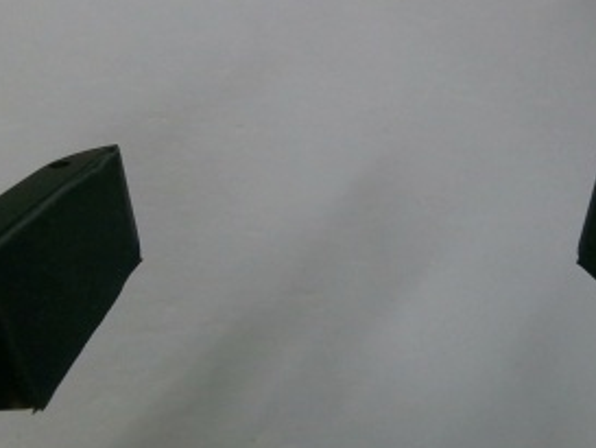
### What depth would a depth sensor at the camera report for point (540, 156)? Tell me briefly.
It's roughly 189 millimeters from the lens.

### What's the distance to point (287, 167) from the camera position? Tell me briefly.
Estimated at 181 millimeters.

### So how far away from us is point (228, 335) in this picture? Tell me briefly.
Point (228, 335) sits about 156 millimeters away.

### Range to point (55, 276)? Tell me briefly.
Depth: 69 millimeters.

### What distance is there between point (228, 335) and point (55, 276)? Tell me briefly.
Approximately 92 millimeters.

### Measure the straight-line distance from point (300, 296) to point (540, 156). Tell me briefly.
About 116 millimeters apart.

